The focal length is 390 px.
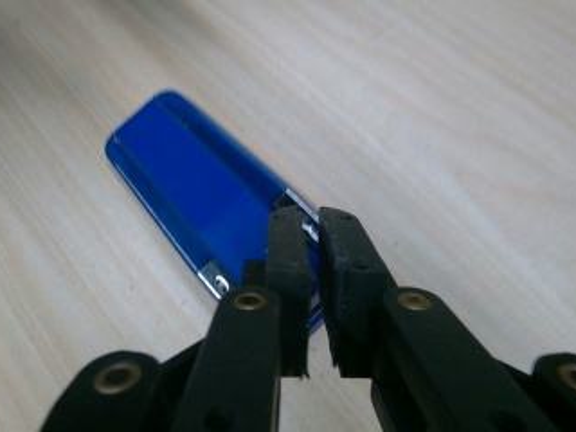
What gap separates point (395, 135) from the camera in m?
0.186

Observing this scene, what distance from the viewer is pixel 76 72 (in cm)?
21.6

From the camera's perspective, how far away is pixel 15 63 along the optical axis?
0.730 ft

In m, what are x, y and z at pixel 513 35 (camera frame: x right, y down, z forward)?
(0.110, -0.088, 0.194)

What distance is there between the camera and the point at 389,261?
171 millimetres

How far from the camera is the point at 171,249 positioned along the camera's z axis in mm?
183

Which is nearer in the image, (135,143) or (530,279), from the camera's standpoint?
(530,279)

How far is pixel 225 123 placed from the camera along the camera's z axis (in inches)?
7.78

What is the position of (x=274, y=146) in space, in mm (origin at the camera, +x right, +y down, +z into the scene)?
(-7, -34, 191)

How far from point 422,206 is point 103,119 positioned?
0.551 ft

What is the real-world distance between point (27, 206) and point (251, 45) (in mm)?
144

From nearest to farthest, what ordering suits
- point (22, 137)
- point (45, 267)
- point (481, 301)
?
point (481, 301)
point (45, 267)
point (22, 137)

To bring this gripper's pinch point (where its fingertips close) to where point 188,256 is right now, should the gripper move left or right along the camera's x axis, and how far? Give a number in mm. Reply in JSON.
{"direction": "left", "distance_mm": 49}

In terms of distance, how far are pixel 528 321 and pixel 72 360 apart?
0.197 m

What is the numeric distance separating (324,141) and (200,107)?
67 millimetres

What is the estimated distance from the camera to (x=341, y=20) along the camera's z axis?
8.13 inches

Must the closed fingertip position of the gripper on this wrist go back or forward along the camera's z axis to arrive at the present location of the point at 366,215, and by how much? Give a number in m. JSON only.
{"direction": "forward", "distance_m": 0.065}

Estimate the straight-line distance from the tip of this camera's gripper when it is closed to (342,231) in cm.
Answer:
2.1

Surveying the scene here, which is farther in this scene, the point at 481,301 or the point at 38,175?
the point at 38,175

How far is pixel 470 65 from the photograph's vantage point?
0.630ft

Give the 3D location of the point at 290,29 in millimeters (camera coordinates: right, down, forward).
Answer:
(1, -100, 209)

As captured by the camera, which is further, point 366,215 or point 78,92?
point 78,92

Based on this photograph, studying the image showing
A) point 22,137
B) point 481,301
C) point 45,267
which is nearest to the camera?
point 481,301

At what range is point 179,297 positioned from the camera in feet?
0.579

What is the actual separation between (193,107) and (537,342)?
18.3 centimetres

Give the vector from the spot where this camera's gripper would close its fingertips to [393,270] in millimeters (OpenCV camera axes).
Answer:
(40, 17, 57)

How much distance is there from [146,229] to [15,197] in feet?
0.255
